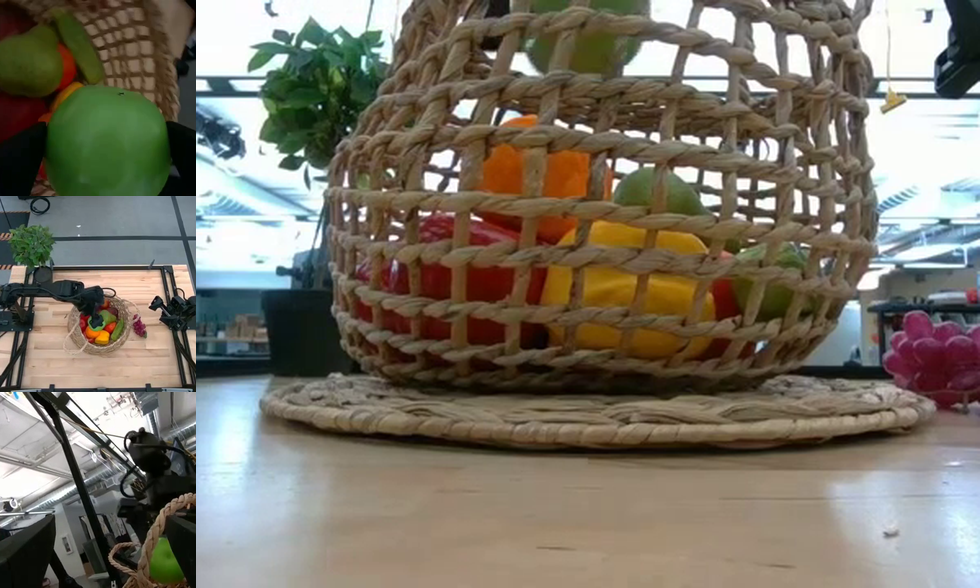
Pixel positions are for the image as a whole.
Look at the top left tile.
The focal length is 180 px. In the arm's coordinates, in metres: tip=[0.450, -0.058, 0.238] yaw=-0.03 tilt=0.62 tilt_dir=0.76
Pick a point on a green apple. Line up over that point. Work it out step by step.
Green apple: at (106, 138)
Going straight down, the gripper lands at: (107, 130)
Offset right in the picture ≈ -0.015 m
Offset up in the picture ≈ 0.000 m
Picture right, in the arm's axes = (cos(yaw), sin(yaw)) = (cos(-0.03), sin(-0.03)) = (1.000, -0.030)
Picture up, in the arm's axes = (-sin(yaw), cos(yaw)) = (0.030, 1.000)
Move = offset right × picture right + offset up × picture up = -0.015 × (1.000, -0.030) + 0.000 × (0.030, 1.000) = (-0.015, 0.000) m
New position = tip + move = (0.450, -0.058) + (-0.015, 0.000) = (0.435, -0.058) m
Length of the move = √((-0.015)² + 0.000²) = 0.015 m
Lined up before moving (within 0.02 m)? 0.015 < 0.02, so yes
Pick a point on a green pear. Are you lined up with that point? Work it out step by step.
Green pear: at (25, 64)
Going straight down, the gripper lands at: (107, 130)
Offset right in the picture ≈ -0.040 m
Offset up in the picture ≈ 0.063 m
Picture right, in the arm's axes = (cos(yaw), sin(yaw)) = (cos(-0.03), sin(-0.03)) = (1.000, -0.030)
Picture up, in the arm's axes = (-sin(yaw), cos(yaw)) = (0.030, 1.000)
Move = offset right × picture right + offset up × picture up = -0.040 × (1.000, -0.030) + 0.063 × (0.030, 1.000) = (-0.038, 0.064) m
New position = tip + move = (0.450, -0.058) + (-0.038, 0.064) = (0.412, 0.006) m
Length of the move = √((-0.038)² + 0.064²) = 0.074 m
Lined up (within 0.02 m)? 0.074 ≥ 0.02, so no
